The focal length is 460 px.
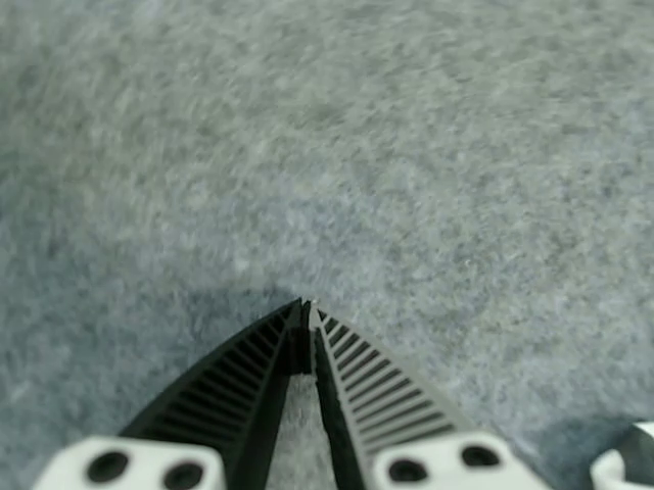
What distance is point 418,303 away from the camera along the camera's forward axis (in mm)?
128

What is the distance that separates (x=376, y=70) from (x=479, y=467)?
0.109 metres

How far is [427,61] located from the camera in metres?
0.139

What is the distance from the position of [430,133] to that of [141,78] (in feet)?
0.284

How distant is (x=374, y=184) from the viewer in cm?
13.3

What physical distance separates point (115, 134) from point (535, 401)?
5.48 inches

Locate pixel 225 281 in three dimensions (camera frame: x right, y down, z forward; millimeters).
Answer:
(-28, 10, 128)

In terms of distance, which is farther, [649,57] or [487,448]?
[649,57]

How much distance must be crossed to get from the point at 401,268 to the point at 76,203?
3.69 inches

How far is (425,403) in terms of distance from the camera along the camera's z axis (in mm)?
87

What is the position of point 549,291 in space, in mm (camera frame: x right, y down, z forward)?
(62, 13, 129)

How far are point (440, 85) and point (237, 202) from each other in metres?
0.069

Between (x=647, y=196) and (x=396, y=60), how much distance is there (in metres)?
0.082

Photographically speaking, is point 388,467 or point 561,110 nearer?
point 388,467

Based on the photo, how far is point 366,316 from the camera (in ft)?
0.416

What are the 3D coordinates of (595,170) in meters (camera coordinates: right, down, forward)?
(0.078, -0.022, 0.134)

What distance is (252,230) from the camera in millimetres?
131

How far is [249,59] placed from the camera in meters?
0.138

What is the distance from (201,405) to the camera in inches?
3.56

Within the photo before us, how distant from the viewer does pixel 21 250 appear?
130mm
